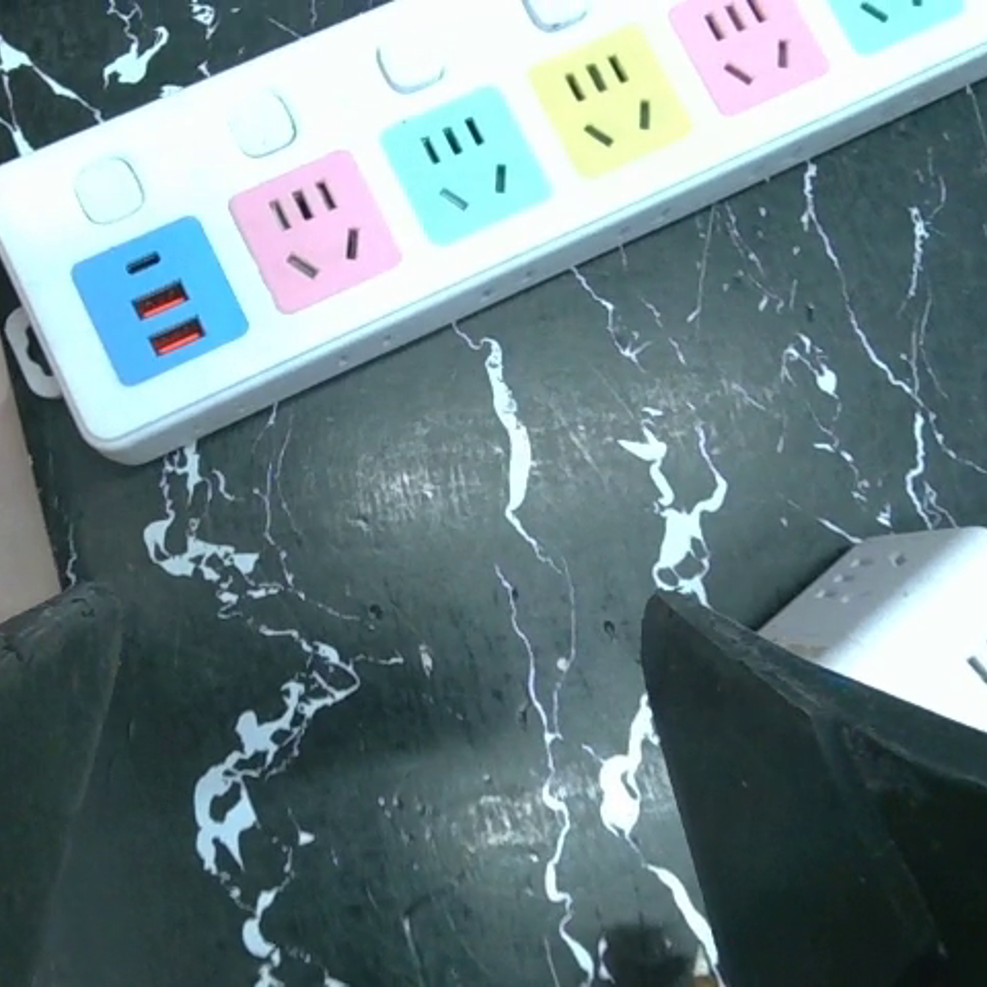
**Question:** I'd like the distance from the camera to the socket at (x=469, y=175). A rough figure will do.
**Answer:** 22 centimeters

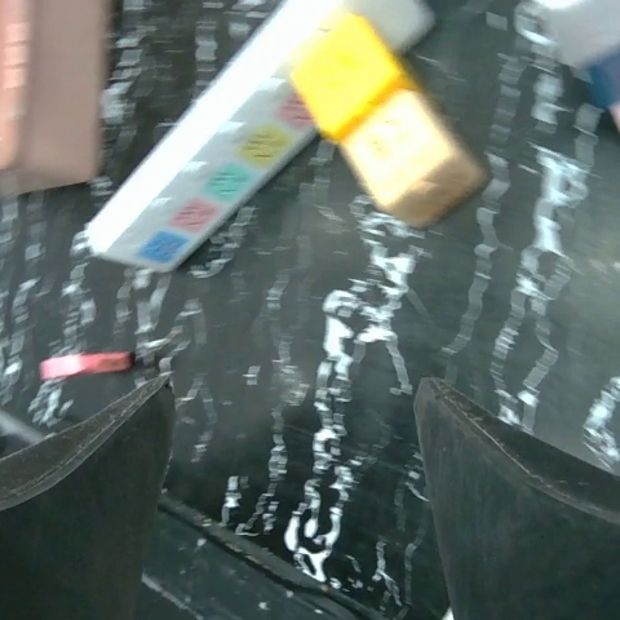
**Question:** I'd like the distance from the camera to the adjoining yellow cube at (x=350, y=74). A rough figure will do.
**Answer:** 35 centimeters

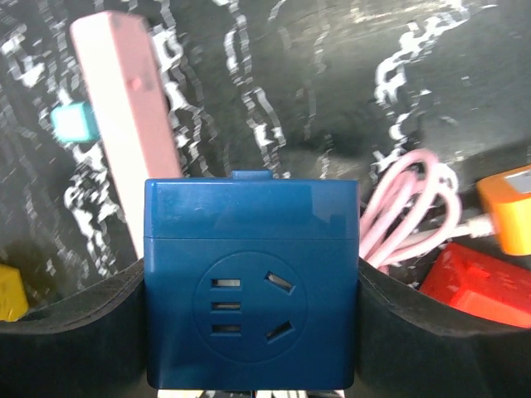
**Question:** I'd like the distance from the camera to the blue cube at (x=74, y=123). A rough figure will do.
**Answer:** 25 centimeters

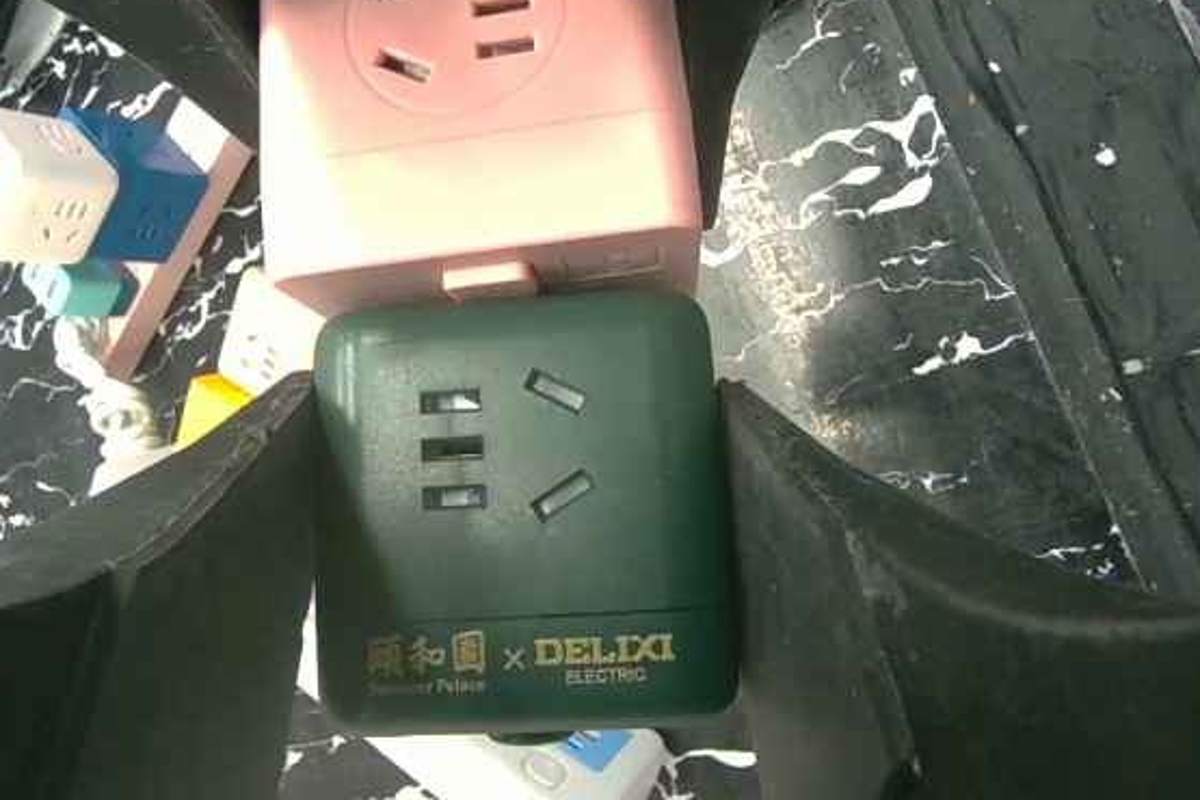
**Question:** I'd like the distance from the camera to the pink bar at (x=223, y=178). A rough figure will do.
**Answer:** 53 centimeters

